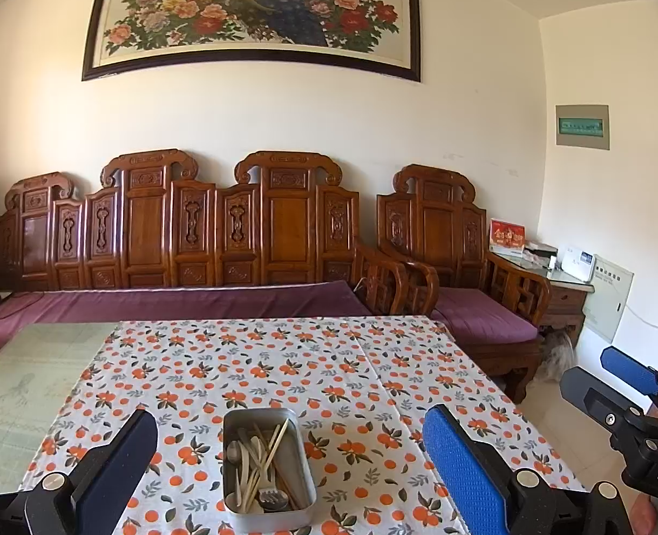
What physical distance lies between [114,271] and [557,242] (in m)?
2.64

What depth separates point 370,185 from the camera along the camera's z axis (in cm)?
172.5

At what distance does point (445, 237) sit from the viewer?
70.05 inches

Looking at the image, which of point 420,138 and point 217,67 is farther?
point 420,138

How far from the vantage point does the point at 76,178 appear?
135.9 centimetres

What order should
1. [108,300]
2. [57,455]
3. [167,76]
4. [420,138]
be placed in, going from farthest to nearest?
[420,138], [167,76], [108,300], [57,455]

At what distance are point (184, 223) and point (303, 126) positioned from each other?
761 millimetres

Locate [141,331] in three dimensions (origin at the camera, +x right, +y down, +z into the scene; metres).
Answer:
(-0.524, 0.168, 0.813)

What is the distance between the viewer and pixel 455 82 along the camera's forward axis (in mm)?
1657

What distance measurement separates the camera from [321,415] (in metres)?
0.58

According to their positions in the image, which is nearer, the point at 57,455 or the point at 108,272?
the point at 57,455

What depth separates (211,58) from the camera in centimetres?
136.7

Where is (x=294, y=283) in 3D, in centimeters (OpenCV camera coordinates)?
(-16.8, 7.9, 161.7)

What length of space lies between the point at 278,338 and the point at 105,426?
50.1cm

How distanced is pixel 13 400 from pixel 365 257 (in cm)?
140.7

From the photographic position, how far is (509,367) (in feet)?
4.26

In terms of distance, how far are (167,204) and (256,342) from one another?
1.01 metres

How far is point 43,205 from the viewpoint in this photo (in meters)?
1.29

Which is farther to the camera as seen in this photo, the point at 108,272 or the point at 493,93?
the point at 493,93

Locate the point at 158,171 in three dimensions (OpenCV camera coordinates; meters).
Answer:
(-0.812, -0.498, 1.435)

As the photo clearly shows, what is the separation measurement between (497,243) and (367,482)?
5.883ft

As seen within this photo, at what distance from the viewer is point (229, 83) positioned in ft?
4.73

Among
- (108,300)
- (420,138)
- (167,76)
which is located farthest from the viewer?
(420,138)
